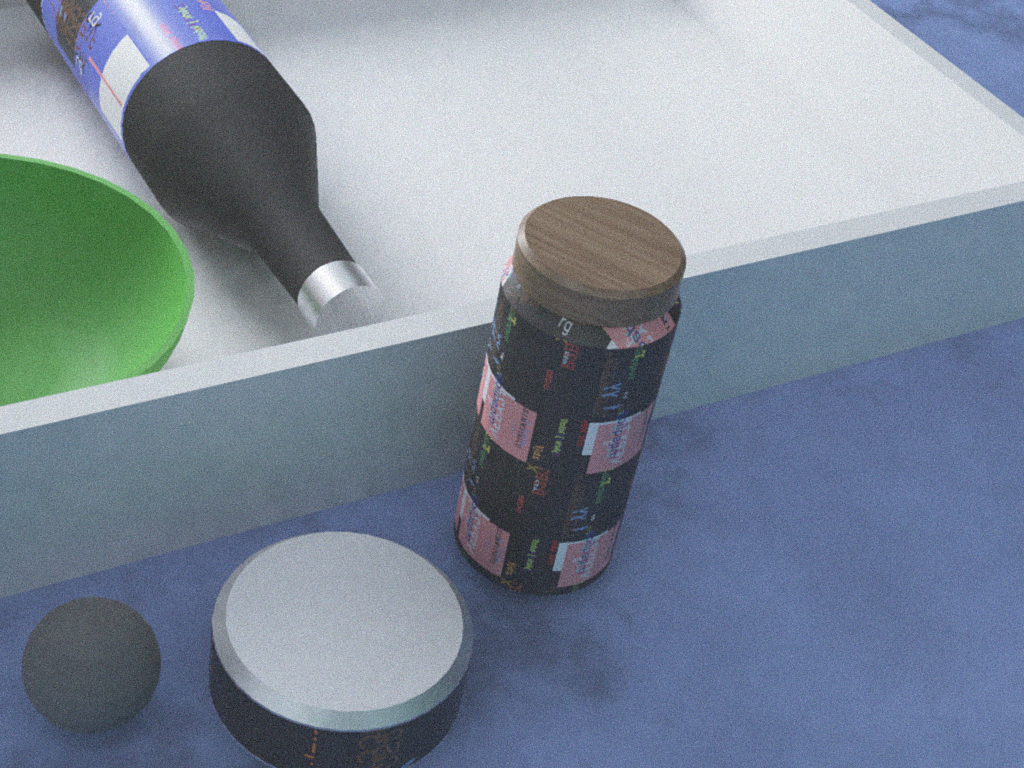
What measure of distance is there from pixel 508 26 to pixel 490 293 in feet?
0.822

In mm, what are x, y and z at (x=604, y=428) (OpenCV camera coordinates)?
(31, 15, 553)

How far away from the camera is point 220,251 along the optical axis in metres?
0.734

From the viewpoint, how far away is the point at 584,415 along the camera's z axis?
548mm

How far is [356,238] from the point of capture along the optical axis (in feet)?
2.486

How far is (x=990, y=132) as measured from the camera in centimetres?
79.8

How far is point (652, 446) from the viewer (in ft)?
2.247

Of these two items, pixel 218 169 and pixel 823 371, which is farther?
pixel 823 371

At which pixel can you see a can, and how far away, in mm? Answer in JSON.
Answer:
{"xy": [339, 653], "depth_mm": 530}

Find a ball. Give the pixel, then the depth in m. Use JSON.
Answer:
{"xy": [91, 665], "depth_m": 0.508}

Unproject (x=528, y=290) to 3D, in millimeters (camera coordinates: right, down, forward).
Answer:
(5, -30, 533)

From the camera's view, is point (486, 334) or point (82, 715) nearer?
point (82, 715)

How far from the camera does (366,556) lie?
0.564 meters

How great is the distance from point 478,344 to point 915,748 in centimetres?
21.1

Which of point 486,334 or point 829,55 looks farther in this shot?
point 829,55

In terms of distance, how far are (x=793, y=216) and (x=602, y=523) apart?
296 millimetres

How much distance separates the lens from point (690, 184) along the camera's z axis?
83.8 centimetres

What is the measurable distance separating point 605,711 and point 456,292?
0.759ft

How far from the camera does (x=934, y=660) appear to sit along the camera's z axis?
2.028 feet
